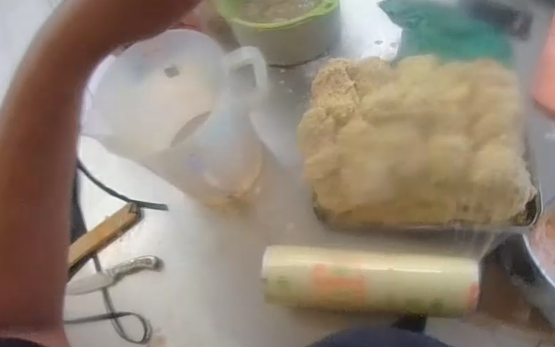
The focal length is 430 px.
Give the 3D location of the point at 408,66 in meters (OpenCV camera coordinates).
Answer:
(0.206, -0.179, 0.649)

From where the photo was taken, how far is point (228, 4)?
71.0cm

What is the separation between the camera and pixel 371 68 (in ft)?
2.104

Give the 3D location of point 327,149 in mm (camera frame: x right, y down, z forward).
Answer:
(71, -35, 613)

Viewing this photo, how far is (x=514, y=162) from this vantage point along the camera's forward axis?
548 mm

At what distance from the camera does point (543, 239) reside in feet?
2.872

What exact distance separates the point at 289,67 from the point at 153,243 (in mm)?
421

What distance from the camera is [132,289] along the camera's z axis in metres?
0.713

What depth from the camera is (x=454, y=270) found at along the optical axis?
1.797ft

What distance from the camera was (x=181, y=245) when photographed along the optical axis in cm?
74.3

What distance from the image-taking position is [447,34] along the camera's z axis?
30.55 inches

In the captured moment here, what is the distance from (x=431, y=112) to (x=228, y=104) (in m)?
0.291

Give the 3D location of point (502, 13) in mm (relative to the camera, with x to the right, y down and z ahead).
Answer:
(468, -371, 783)

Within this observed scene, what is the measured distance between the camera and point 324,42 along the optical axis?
824 mm
